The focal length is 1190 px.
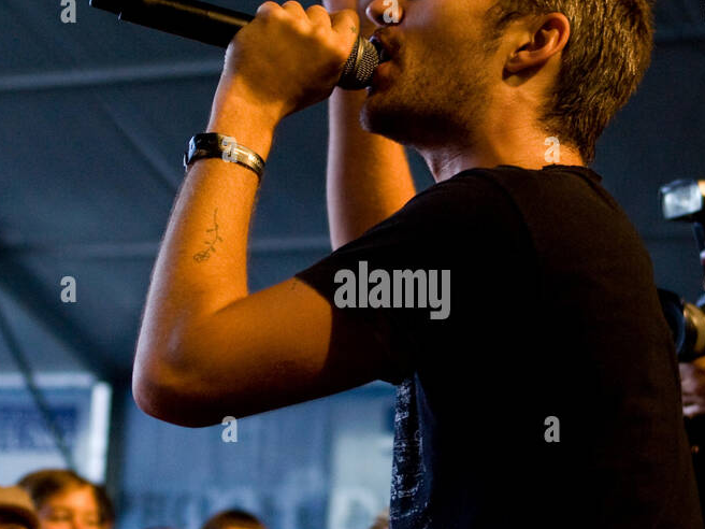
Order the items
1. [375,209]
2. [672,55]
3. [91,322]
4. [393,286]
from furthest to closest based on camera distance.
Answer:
[91,322], [672,55], [375,209], [393,286]

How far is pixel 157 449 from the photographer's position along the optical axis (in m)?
11.0

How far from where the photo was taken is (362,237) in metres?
1.10

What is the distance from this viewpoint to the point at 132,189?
28.0ft

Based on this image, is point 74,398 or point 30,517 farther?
point 74,398

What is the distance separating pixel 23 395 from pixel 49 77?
14.4 ft

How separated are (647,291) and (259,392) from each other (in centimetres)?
40

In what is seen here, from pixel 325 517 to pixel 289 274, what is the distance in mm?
2542

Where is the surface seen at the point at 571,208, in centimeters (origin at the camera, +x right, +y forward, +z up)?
(21, 115, 5)

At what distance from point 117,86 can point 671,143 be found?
11.3 feet

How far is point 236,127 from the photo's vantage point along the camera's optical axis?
1191mm

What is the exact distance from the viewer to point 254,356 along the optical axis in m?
1.06

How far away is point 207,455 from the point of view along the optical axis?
429 inches

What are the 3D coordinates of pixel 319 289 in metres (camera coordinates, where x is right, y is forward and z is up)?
(-0.03, 1.08, -0.02)

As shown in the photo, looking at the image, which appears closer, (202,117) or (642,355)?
(642,355)

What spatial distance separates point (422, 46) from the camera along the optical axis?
134cm

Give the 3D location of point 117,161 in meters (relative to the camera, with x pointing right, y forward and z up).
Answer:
(-1.61, 8.26, 0.70)

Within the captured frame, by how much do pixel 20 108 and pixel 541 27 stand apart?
23.3 feet

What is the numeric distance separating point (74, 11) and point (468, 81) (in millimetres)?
6000

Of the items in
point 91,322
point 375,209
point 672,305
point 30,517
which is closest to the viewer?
point 375,209

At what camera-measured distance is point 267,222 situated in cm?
869

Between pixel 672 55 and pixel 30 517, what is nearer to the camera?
pixel 30 517

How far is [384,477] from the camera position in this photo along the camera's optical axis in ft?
34.0
